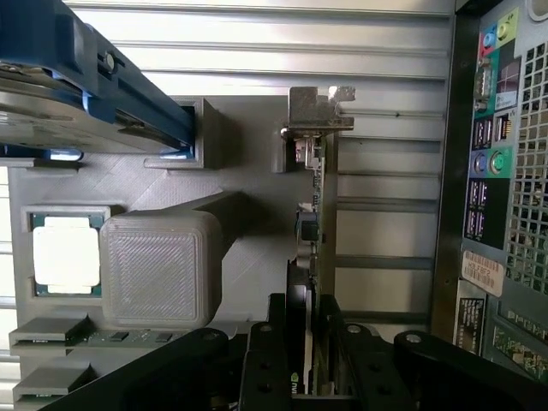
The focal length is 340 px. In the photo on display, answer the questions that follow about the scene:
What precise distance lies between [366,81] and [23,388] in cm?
29.4

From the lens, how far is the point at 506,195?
6.73 inches

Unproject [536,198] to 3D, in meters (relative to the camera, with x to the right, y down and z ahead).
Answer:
(0.119, -0.005, 0.151)

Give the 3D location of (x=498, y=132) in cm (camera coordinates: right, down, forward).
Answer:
(12.0, -4.1, 17.8)

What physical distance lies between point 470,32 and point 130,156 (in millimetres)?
221

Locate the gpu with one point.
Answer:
(312,197)

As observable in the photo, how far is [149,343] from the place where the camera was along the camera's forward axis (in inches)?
8.44

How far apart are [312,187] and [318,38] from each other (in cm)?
9.7

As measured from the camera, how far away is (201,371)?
0.093 metres

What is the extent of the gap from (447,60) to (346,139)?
0.267ft

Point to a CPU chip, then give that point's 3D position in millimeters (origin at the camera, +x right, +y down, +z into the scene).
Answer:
[64, 252], at (-131, 27, 210)

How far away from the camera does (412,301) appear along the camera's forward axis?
231 millimetres

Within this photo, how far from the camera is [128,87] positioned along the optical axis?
0.106 meters

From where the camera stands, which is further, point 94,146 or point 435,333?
point 435,333

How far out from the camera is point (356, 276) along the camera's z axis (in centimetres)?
23.1

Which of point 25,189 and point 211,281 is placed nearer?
point 211,281

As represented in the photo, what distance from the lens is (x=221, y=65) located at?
0.724 feet

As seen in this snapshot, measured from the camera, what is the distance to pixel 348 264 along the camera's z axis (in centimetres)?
23.1

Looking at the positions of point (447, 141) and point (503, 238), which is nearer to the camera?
point (503, 238)

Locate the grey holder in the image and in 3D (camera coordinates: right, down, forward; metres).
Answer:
(163, 266), at (-0.026, 0.014, 0.081)
